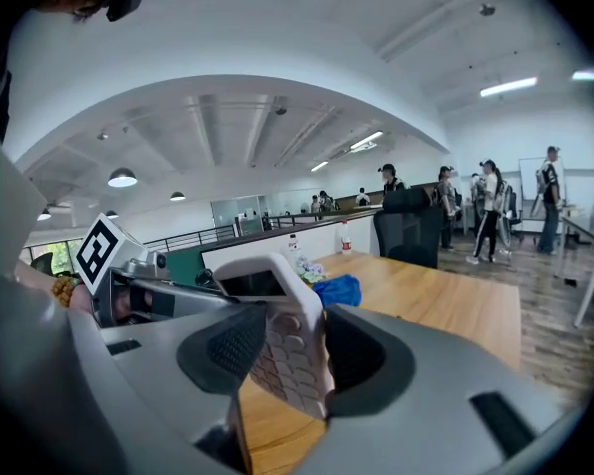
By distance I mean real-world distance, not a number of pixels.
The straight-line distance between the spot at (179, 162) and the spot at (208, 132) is 200 centimetres.
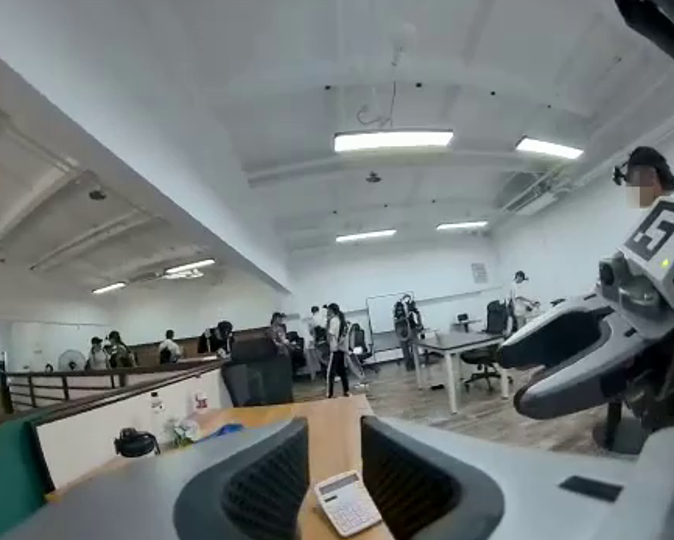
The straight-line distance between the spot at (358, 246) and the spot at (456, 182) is 259 centimetres.
